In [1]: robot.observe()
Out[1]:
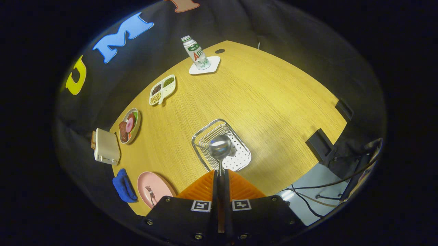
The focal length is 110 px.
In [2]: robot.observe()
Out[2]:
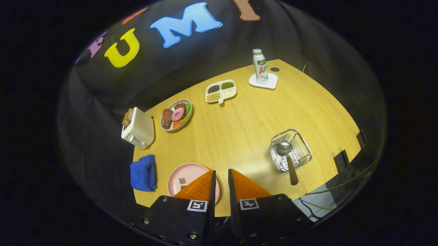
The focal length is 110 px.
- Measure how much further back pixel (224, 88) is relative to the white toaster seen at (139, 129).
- approximately 13.4 centimeters
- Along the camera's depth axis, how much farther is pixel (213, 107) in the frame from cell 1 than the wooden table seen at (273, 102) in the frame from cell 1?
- approximately 5.6 centimeters
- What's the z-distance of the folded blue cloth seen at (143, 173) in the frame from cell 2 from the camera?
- approximately 32.6 centimeters
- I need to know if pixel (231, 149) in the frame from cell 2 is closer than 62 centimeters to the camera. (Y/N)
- Y
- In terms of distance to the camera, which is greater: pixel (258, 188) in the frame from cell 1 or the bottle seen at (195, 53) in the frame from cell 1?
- the bottle seen at (195, 53) in the frame from cell 1
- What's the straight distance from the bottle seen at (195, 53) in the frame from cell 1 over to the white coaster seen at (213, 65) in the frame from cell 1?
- approximately 10.4 centimeters
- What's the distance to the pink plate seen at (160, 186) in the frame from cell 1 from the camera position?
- approximately 26.6 centimeters
